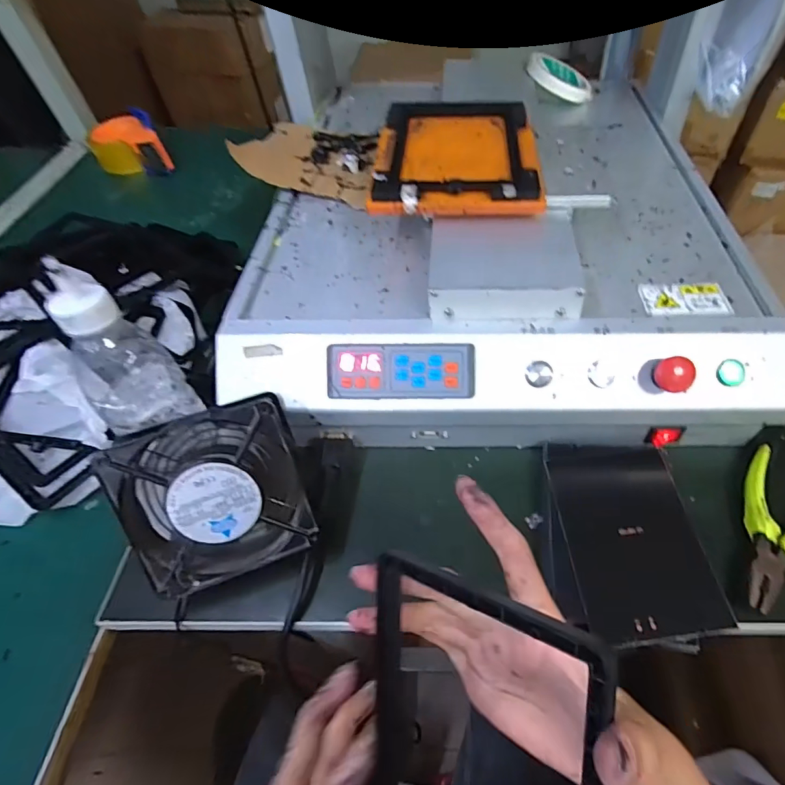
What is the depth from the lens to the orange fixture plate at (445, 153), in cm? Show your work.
Opposite edges: (375, 159), (539, 159)
Real span across the view ≈ 16.0 cm
Span in the image = 539 - 375 = 164 px
Focal length ≈ 470 px
Distance from the camera = focal length × real span / span in the image = 470 × 16.0 / 164 = 45.9 cm
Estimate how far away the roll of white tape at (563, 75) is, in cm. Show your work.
Opposite edges: (528, 60), (591, 98)
Real span across the view ≈ 10.0 cm
Span in the image = √((591 - 528)² + (98 - 60)²) = 74 px
Distance from the camera = focal length × real span / span in the image = 470 × 10.0 / 74 = 63.5 cm
